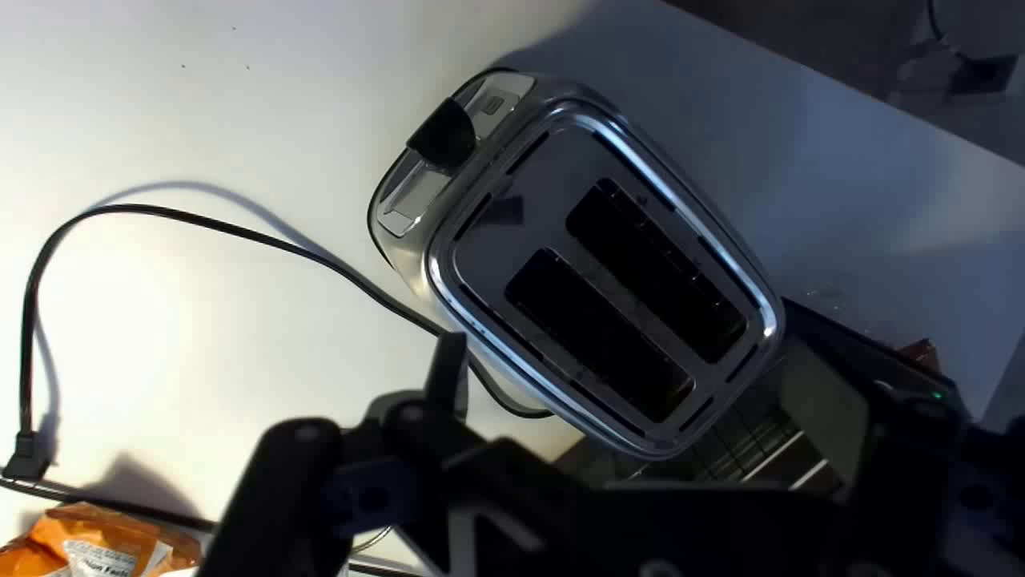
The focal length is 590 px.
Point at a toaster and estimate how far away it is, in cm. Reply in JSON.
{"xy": [546, 229], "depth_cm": 31.7}
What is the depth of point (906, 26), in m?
1.31
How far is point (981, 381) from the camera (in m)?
0.66
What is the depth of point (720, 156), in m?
0.52
